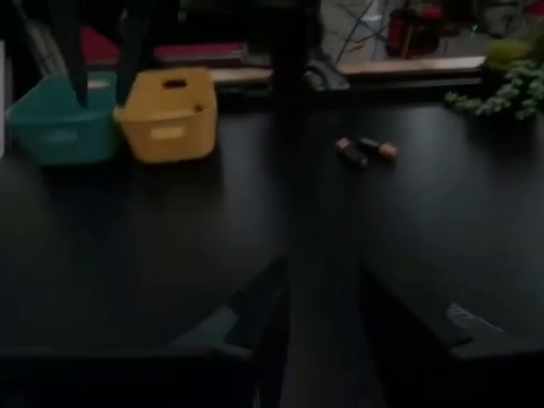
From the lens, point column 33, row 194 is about 38.7 cm away.
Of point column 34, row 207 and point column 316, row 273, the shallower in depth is point column 316, row 273.
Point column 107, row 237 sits 33.0 cm from the camera.
